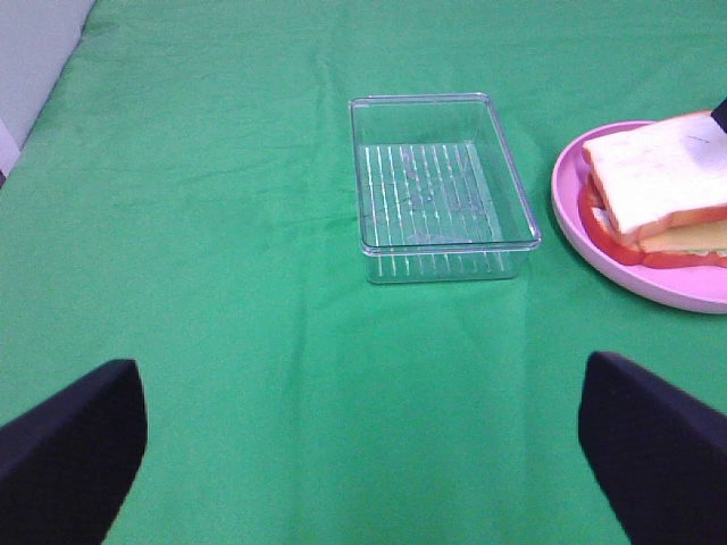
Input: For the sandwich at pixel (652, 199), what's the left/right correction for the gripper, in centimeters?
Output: Right 23 cm
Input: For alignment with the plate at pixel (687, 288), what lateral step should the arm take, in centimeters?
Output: Right 26 cm
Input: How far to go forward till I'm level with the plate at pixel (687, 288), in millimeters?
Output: 293 mm
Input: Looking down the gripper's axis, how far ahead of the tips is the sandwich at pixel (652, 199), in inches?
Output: 13 in
